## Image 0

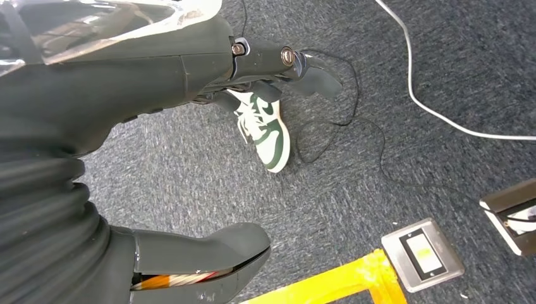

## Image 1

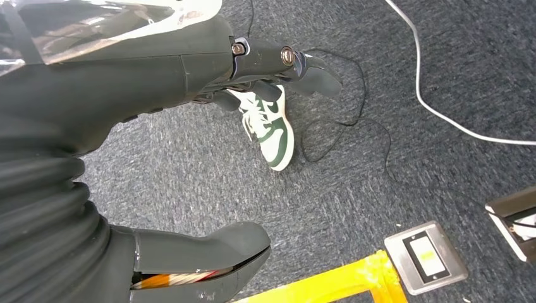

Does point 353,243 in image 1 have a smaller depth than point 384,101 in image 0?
yes
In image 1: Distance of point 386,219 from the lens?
approx. 61.6 centimeters
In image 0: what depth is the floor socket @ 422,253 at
approx. 56.9 centimeters
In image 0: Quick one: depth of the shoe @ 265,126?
approx. 67.0 centimeters
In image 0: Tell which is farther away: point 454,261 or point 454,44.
point 454,44
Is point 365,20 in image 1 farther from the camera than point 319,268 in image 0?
yes
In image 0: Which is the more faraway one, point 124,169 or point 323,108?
point 124,169
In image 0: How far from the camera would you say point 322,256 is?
approx. 63.3 centimeters
